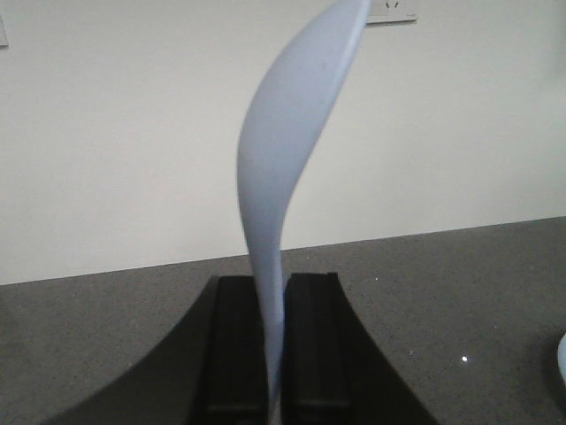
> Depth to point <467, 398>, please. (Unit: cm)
46 centimeters
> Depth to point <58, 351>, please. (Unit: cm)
56 centimeters
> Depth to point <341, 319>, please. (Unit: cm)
10 centimeters
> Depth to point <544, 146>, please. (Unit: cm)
78 centimeters
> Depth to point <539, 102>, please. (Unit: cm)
74 centimeters
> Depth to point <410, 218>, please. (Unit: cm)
79 centimeters
